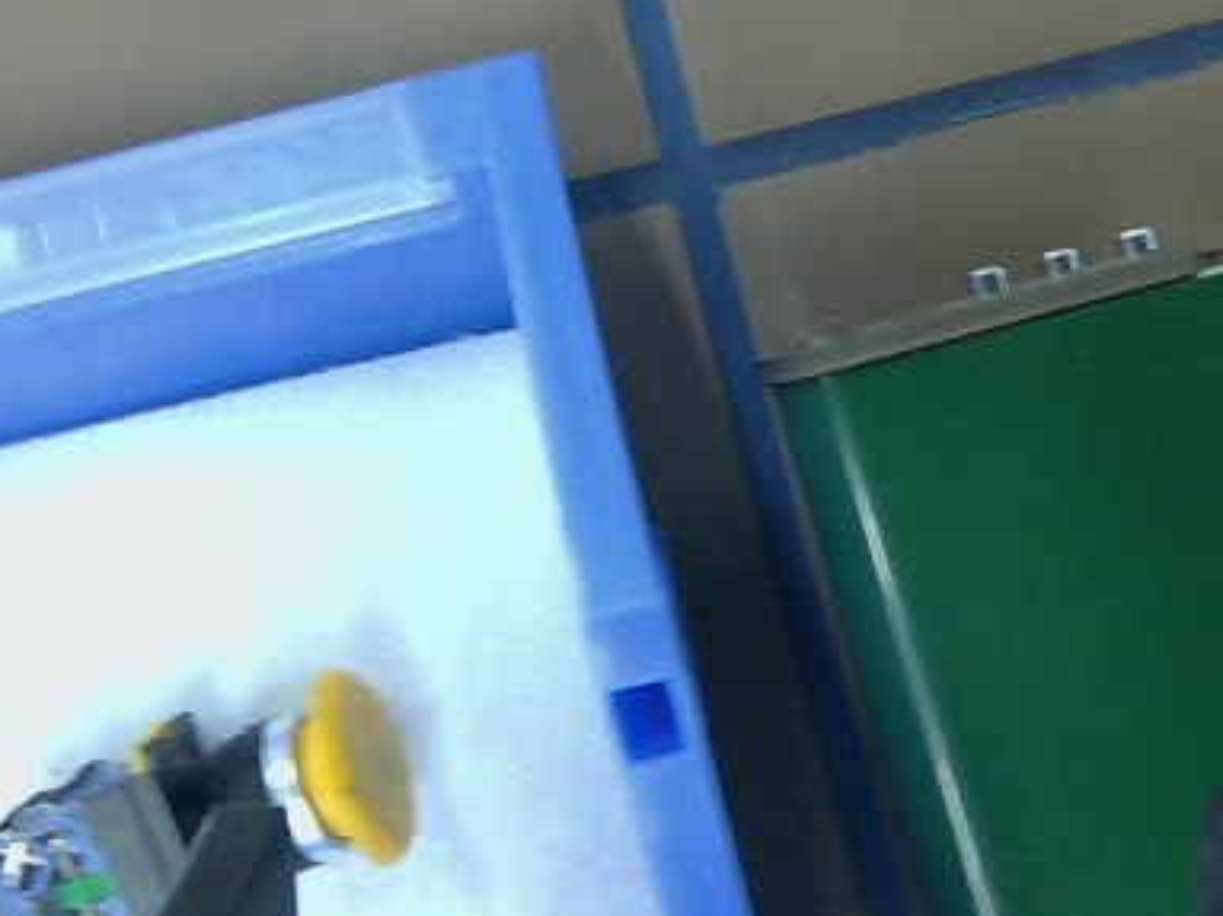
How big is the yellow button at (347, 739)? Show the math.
Physical span ≈ 3.5 cm
Opposite edges: (336, 670), (367, 855)
Apparent span = √((367 - 336)² + (855 - 670)²) = 188 px
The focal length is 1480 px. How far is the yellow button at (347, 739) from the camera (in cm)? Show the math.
Distance from the camera = focal length · physical span / apparent span = 1480 · 3.5 / 188 = 27.6 cm
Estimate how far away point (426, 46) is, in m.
0.34
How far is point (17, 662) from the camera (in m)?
0.31
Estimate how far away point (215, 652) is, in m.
0.31
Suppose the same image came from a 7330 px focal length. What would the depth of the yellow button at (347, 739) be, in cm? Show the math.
Distance from the camera = focal length · physical span / apparent span = 7330 · 3.5 / 188 = 136.5 cm
